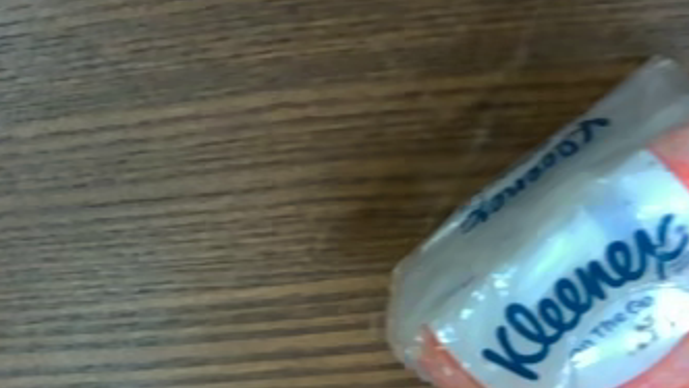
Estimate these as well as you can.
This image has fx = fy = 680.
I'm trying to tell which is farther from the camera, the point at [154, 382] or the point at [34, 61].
Probably the point at [154, 382].

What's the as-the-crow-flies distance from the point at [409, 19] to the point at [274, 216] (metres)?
roughly 0.039 m

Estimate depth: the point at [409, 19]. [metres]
0.105 m.

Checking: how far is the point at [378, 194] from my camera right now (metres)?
I'd say 0.115 m.

